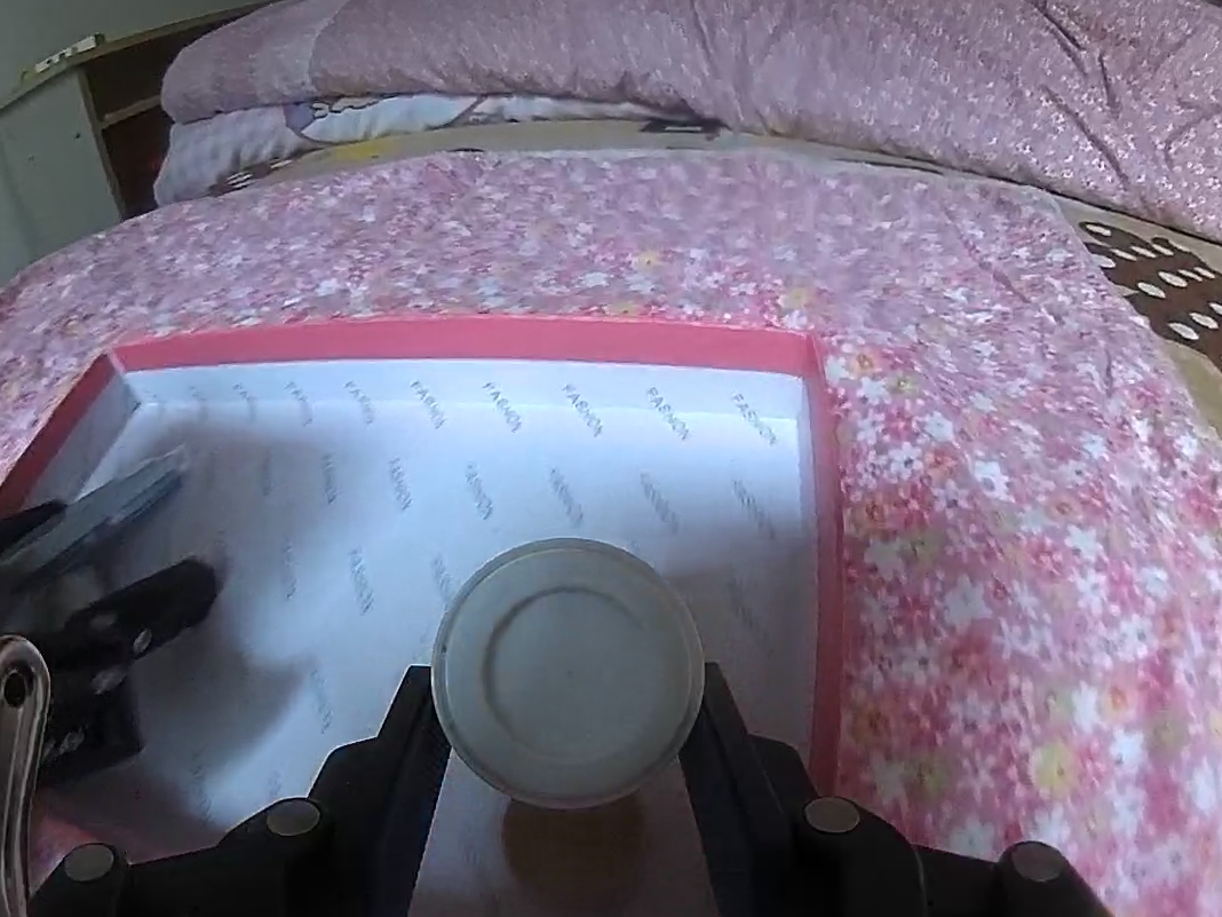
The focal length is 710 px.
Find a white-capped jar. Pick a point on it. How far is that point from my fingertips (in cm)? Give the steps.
Where the fingertips would meet: at (573, 696), depth ≈ 12.9 cm
White-capped jar: at (568, 673), depth ≈ 10.2 cm
Ahead = object depth − fingertip depth = 10.2 − 12.9 = -2.7 cm
Right of the fingertips ≈ -0.1 cm
Down from the fingertips ≈ -1.1 cm
Total distance = √(ahead² + right² + down²) = √((-2.7)² + (-0.1)² + (-1.1)²) = 2.9 cm
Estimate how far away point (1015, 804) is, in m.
0.127
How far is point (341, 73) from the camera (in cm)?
65.6
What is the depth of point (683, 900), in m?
0.131
